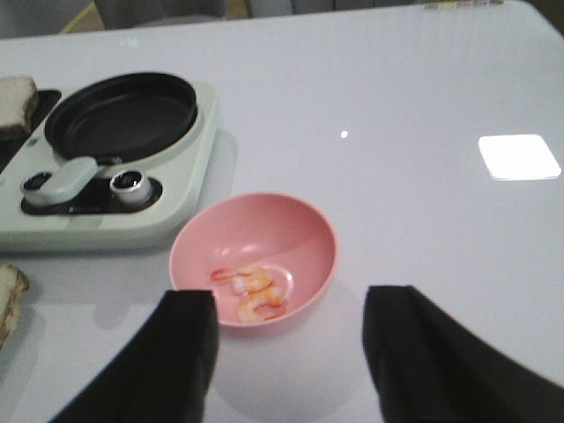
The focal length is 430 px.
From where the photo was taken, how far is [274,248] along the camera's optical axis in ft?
1.29

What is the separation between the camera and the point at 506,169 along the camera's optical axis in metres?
0.46

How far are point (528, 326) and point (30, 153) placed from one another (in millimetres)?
492

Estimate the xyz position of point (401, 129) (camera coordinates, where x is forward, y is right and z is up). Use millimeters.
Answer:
(526, 147, 86)

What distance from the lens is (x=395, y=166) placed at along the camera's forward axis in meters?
0.48

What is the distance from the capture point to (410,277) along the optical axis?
377mm

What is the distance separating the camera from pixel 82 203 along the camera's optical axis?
395 millimetres

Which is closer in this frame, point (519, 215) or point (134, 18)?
point (519, 215)

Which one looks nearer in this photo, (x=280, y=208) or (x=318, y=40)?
(x=280, y=208)

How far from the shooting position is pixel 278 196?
378 millimetres

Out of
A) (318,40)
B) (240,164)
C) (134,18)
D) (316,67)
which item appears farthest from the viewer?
(134,18)

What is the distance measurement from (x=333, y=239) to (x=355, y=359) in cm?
9.2

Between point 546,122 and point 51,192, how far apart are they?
20.68 inches

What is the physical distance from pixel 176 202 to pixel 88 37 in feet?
2.00

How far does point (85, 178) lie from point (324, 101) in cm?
33.2

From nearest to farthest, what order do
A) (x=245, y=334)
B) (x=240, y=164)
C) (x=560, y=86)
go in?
(x=245, y=334) → (x=240, y=164) → (x=560, y=86)

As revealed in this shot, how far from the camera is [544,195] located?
0.43 m

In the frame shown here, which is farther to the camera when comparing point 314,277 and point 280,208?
point 280,208

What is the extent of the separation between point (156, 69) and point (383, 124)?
0.39 m

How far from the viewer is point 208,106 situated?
19.64 inches

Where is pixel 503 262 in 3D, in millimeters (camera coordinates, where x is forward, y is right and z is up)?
(379, 194, -53)

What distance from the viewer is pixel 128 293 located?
15.50 inches

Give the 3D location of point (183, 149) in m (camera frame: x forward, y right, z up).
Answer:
(0.441, -0.097, 0.053)
